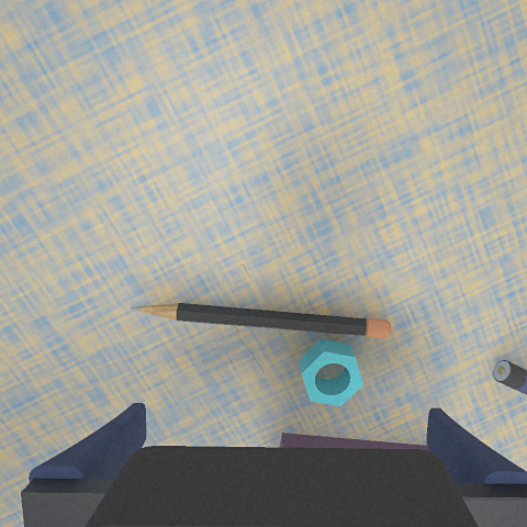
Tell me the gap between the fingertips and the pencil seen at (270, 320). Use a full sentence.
The Euclidean distance from the gripper fingertips to the pencil seen at (270, 320) is 0.080m.
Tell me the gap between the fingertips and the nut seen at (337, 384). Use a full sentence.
The Euclidean distance from the gripper fingertips to the nut seen at (337, 384) is 0.094m.
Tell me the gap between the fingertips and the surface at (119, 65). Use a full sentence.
The Euclidean distance from the gripper fingertips to the surface at (119, 65) is 0.183m.
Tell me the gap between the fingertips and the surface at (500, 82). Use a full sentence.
The Euclidean distance from the gripper fingertips to the surface at (500, 82) is 0.200m.
